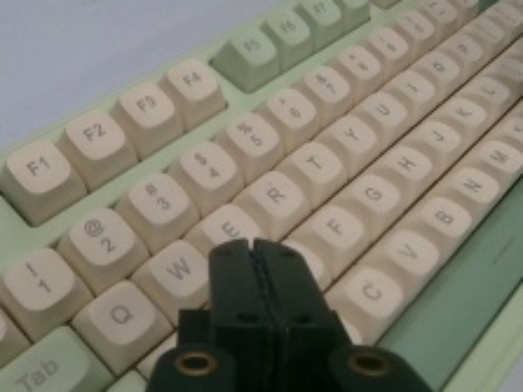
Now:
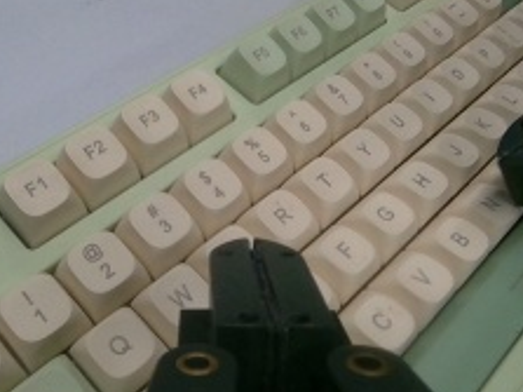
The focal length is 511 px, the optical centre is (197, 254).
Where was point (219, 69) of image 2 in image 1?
[211, 60]
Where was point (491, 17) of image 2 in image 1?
[469, 15]
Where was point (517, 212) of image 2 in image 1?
[499, 190]
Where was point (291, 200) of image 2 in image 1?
[284, 181]
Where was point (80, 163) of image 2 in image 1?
[81, 144]
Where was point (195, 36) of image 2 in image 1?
[187, 34]
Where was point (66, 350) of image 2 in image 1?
[69, 321]
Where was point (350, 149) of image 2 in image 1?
[339, 134]
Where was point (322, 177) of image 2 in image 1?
[313, 160]
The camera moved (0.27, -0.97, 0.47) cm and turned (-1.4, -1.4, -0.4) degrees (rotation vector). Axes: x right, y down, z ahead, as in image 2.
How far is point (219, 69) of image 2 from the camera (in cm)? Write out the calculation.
In image 1: (211, 60)
Lens distortion: small
With the camera's turn undone = (211, 60) rotated by (1.4, 1.4, 0.4) degrees = (225, 46)
Shift in y = 46 − 69 = -23 px
Pixels from centre = 46 − 254 = -208 px
Depth = (focal length × move down − pixels from centre × move ahead) / shift = (511 × (-0.97) − (-208) × 0.47) / (-23) = (-495.67 − (-97.76)) / (-23) = -397.91 / (-23) = 17.3 cm
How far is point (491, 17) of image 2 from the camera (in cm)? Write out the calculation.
In image 1: (469, 15)
Lens distortion: small
With the camera's turn undone = (469, 15) rotated by (1.4, 1.4, 0.4) degrees = (490, -2)
Shift in y = -2 − 17 = -19 px
Pixels from centre = -2 − 254 = -256 px
Depth = (focal length × move down − pixels from centre × move ahead) / shift = (511 × (-0.97) − (-256) × 0.47) / (-19) = (-495.67 − (-120.32)) / (-19) = -375.35 / (-19) = 19.8 cm
